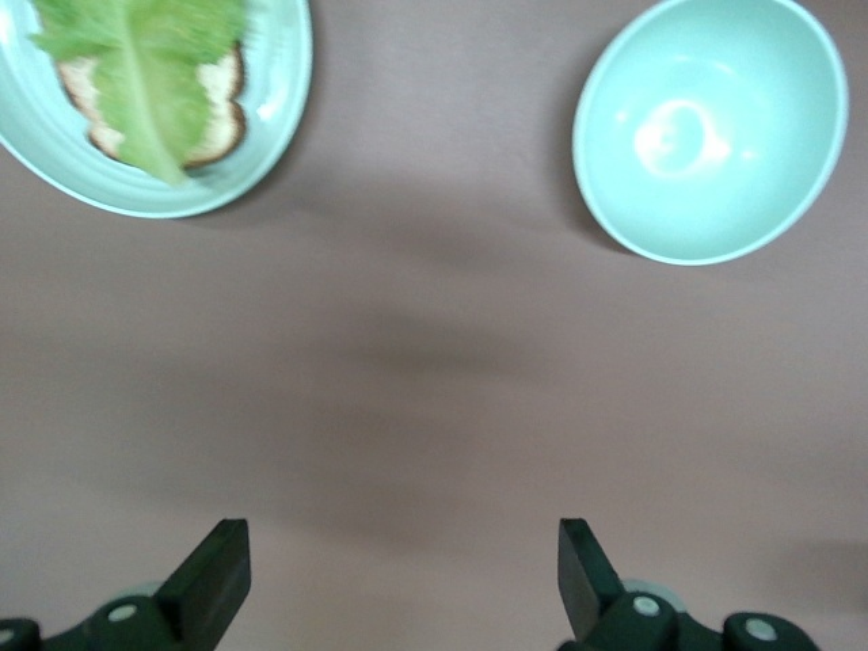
Prompt: fingertips to the pale green bowl @ (709, 132), forward component along the gripper's axis only? Reply in plain English.
Response: The remaining forward travel before the fingers are even with the pale green bowl @ (709, 132) is 15.5 centimeters.

Prompt: fingertips to the green plate @ (44, 129), forward component along the gripper's axis only? Reply in plain English.
Response: The remaining forward travel before the fingers are even with the green plate @ (44, 129) is 15.8 centimeters.

Prompt: What's the sideways correction so the jaws line up with the pale green bowl @ (709, 132)? Reply in plain English.
Response: With respect to the gripper tips, the lateral displacement of the pale green bowl @ (709, 132) is 16.9 centimeters to the right.

Prompt: The green plate @ (44, 129) — how much sideways and how much up or down to line up? Reply in plain English.
Response: Aligning the claw with the green plate @ (44, 129) in the end effector's frame takes 22.2 centimeters to the left and 16.8 centimeters up.

